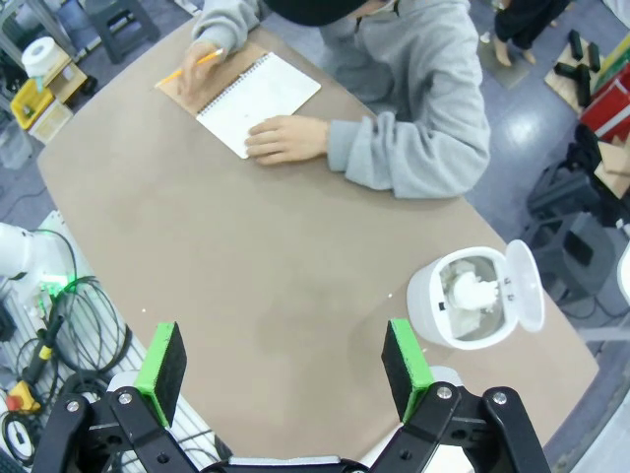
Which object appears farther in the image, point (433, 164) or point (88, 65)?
point (88, 65)

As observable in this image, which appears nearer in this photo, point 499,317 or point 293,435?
point 499,317

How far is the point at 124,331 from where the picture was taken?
707 millimetres

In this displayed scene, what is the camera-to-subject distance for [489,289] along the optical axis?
44.7cm

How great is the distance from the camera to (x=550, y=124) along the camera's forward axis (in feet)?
5.379

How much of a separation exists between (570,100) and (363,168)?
1.992 metres

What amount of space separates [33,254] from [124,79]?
44.2cm

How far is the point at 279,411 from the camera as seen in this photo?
543 mm

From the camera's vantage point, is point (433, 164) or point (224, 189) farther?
point (224, 189)

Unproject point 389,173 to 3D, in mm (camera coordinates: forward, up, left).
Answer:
(563, 115, -119)

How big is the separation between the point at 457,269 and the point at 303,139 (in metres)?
0.315

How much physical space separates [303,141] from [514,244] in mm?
360

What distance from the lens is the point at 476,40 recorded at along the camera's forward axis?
529 mm

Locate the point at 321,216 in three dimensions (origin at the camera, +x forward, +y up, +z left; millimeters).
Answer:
(604, 49, -10)

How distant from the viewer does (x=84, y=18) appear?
5.911 feet

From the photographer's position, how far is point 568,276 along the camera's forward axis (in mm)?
1073

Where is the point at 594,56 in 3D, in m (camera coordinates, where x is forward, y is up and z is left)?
(1.650, 1.288, -1.905)

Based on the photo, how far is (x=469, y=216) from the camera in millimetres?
600

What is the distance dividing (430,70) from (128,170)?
591mm

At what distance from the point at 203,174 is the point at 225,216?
94mm

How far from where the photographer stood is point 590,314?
4.624 feet

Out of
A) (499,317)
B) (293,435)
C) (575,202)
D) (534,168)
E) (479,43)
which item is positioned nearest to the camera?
(499,317)

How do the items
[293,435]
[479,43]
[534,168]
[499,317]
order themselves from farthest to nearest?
[479,43], [534,168], [293,435], [499,317]
